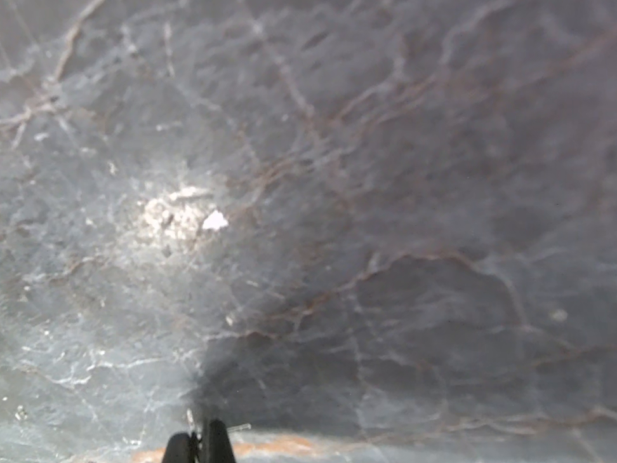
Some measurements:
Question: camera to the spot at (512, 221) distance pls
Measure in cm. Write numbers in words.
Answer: Seven centimetres.

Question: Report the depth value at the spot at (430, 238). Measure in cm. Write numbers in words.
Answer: Seven centimetres.

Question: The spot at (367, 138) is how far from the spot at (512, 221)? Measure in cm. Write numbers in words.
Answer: Two centimetres.

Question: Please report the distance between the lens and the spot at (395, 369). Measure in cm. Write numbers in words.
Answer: Nine centimetres.

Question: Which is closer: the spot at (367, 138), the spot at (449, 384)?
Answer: The spot at (367, 138).

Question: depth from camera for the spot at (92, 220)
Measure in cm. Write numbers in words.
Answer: Seven centimetres.

